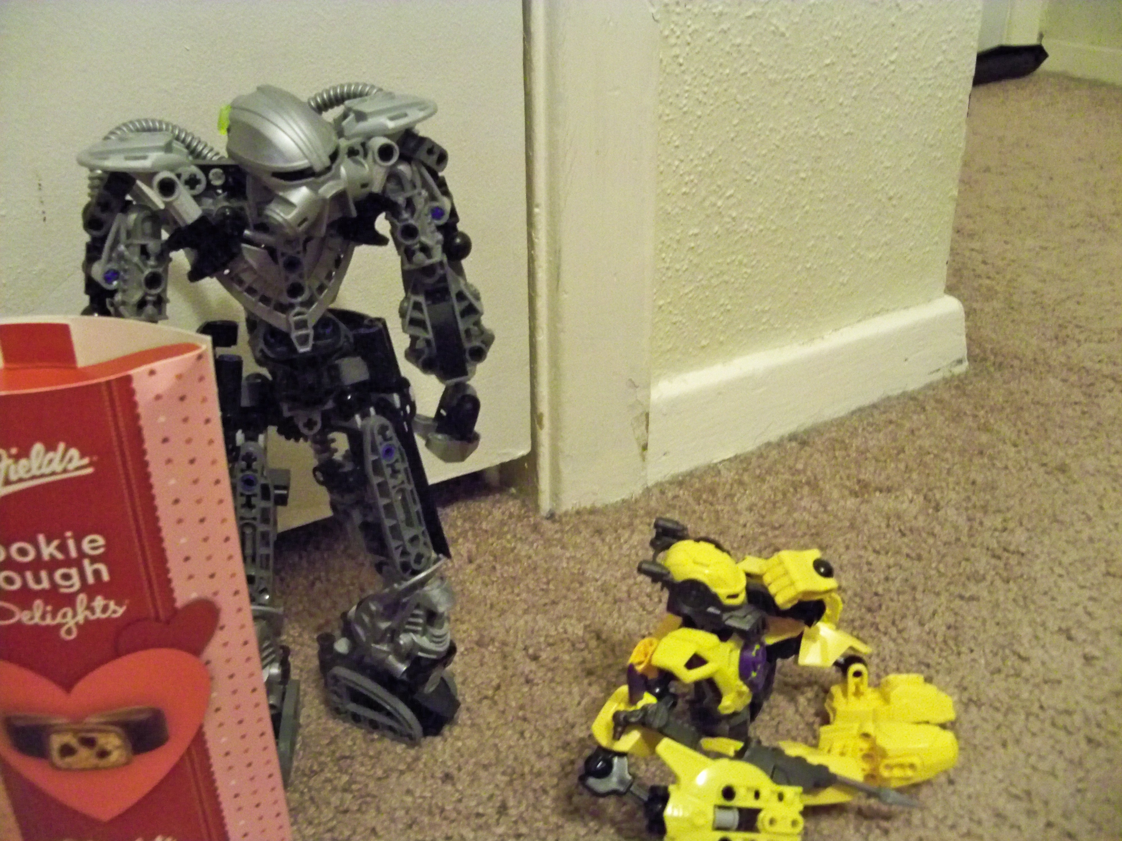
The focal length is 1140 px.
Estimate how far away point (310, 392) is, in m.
0.31
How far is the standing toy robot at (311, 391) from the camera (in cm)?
35.5
